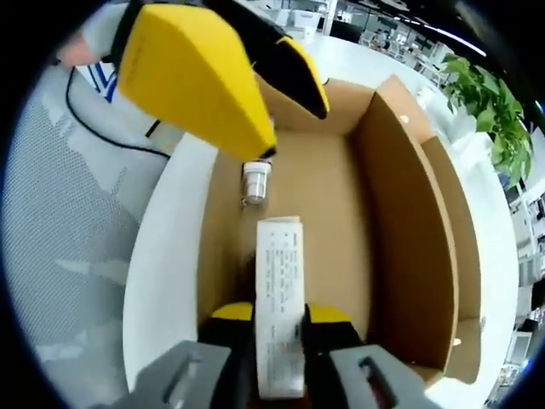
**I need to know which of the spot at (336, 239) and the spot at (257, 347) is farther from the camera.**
The spot at (336, 239).

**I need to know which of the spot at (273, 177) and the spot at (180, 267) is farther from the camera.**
The spot at (273, 177).

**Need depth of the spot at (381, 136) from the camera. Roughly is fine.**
~0.16 metres.

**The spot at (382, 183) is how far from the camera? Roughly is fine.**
~0.17 metres.

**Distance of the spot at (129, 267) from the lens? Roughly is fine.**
~0.14 metres.

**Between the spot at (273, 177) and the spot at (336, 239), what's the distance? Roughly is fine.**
~0.09 metres.

